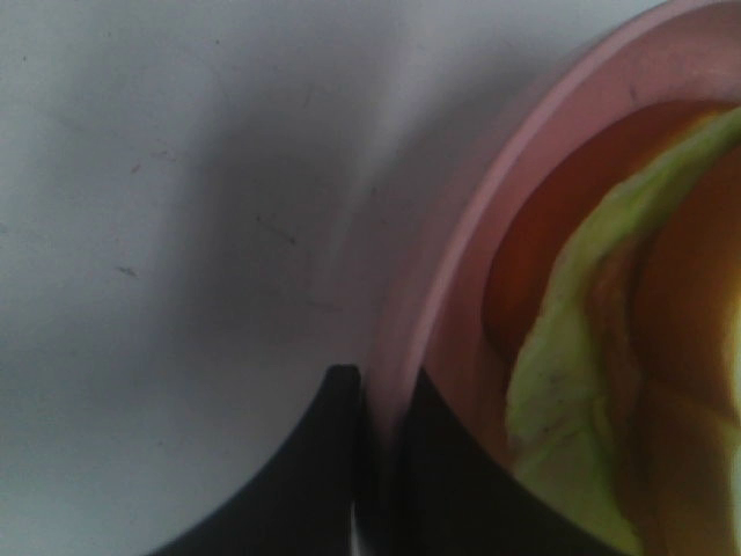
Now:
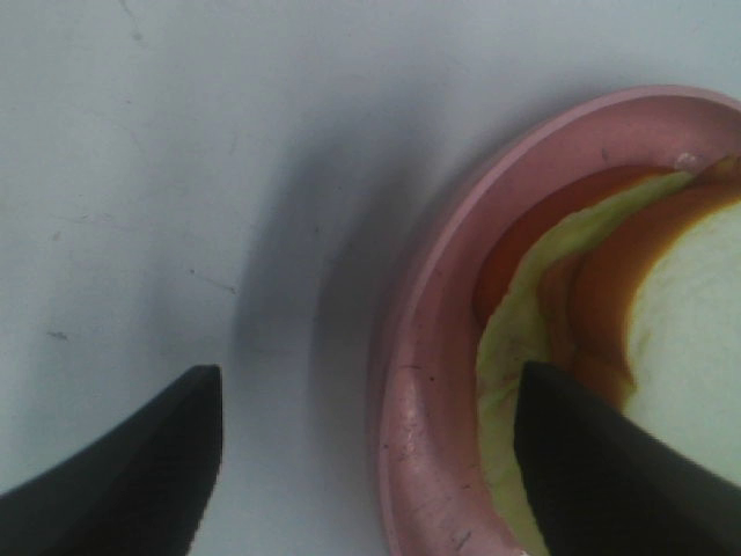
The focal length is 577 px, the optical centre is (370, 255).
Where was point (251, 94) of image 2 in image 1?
[330, 51]
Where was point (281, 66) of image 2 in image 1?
[359, 28]
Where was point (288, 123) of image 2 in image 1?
[360, 83]
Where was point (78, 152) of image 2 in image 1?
[170, 86]
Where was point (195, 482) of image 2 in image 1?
on the gripper
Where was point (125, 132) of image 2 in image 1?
[215, 72]
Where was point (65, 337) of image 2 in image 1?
[139, 266]
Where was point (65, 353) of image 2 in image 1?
[137, 282]
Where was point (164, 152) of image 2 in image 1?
[248, 96]
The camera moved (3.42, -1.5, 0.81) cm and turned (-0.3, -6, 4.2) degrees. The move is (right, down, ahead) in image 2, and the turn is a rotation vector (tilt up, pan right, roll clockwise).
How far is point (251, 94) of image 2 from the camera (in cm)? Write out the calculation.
Match in image 1: (330, 51)
Lens distortion: small
Without the rotation = (330, 51) rotated by (0.3, 6, -4.2) degrees = (375, 50)
Parallax in x = 375 - 251 = 124 px
Pixels from centre = 375 - 370 = 5 px
Depth = (focal length · move right - pixels from centre · move ahead) / parallax = (577 · 3.42 - 5 · 0.81) / 124 = (1973.34 - 4.05) / 124 = 1969.29 / 124 = 15.9 cm
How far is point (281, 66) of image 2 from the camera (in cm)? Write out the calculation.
Match in image 1: (359, 28)
Lens distortion: small
Without the rotation = (359, 28) rotated by (0.3, 6, -4.2) degrees = (403, 23)
Parallax in x = 403 - 281 = 122 px
Pixels from centre = 403 - 370 = 33 px
Depth = (focal length · move right - pixels from centre · move ahead) / parallax = (577 · 3.42 - 33 · 0.81) / 122 = (1973.34 - 26.73) / 122 = 1946.61 / 122 = 16.0 cm
